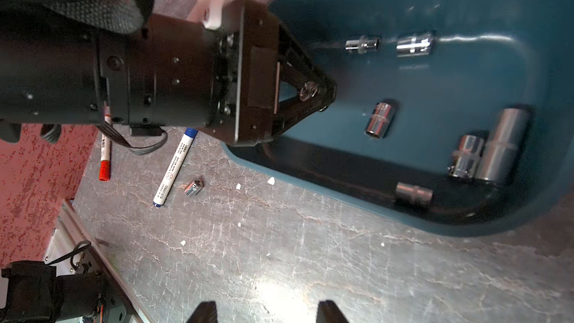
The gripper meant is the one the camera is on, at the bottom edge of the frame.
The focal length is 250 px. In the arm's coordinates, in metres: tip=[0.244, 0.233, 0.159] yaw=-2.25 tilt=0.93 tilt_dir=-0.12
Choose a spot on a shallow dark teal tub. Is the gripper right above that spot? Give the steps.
Shallow dark teal tub: at (523, 19)
Going straight down, the gripper lands at: (364, 284)
Gap right in the picture ≈ 0.127 m
Gap up in the picture ≈ 0.166 m
Picture right, in the arm's axes = (cos(yaw), sin(yaw)) = (cos(-2.25), sin(-2.25)) = (-0.628, -0.778)
Picture up, in the arm's axes = (-sin(yaw), cos(yaw)) = (0.778, -0.628)
Move = gap right × picture right + gap up × picture up = 0.127 × (-0.628, -0.778) + 0.166 × (0.778, -0.628) = (0.049, -0.203) m
Goal = tip + move = (0.244, 0.233) + (0.049, -0.203) = (0.293, 0.030) m
Length of the move = √(0.049² + (-0.203)²) = 0.209 m
Lined up (within 0.02 m)? 0.209 ≥ 0.02, so no
